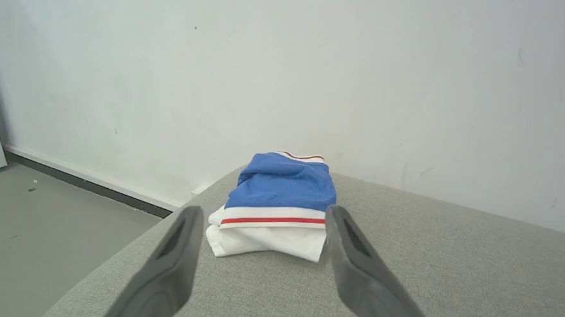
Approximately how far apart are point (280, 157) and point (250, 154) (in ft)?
1.458

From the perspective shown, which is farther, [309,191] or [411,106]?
[411,106]

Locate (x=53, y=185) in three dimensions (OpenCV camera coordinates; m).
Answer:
(-0.940, 0.108, 1.240)

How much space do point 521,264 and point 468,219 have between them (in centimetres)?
9.8

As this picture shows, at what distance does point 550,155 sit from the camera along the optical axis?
549 millimetres

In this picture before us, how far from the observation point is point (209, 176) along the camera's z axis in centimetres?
90.5

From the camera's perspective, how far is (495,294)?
0.949 feet

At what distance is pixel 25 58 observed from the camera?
1.055 metres

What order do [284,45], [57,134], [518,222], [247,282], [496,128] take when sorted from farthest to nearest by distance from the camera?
1. [57,134]
2. [284,45]
3. [496,128]
4. [518,222]
5. [247,282]

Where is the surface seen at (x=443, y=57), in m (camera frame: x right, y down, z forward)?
(0.286, -0.180, 0.576)

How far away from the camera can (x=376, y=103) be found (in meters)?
0.648

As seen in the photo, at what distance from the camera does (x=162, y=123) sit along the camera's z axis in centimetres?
90.4

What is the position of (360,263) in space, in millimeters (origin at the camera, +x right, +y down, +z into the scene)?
(20, 27, 78)

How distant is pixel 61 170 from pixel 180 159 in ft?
2.130

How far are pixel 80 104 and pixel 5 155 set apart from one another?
0.653 m

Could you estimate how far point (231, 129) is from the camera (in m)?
0.815

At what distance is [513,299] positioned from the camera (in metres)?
0.286

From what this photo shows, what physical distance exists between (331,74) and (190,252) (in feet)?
2.060

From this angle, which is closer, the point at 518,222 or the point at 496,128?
the point at 518,222

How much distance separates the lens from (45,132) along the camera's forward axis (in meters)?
1.167

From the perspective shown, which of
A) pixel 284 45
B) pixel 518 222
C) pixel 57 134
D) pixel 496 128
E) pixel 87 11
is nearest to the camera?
pixel 518 222

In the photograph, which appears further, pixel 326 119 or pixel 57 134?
pixel 57 134

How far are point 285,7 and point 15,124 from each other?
1.239m
